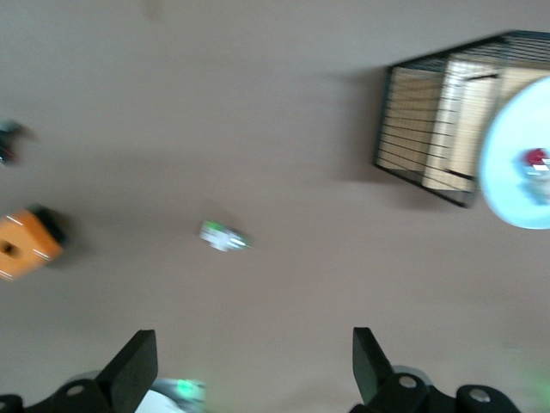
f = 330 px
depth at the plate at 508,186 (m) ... 0.41
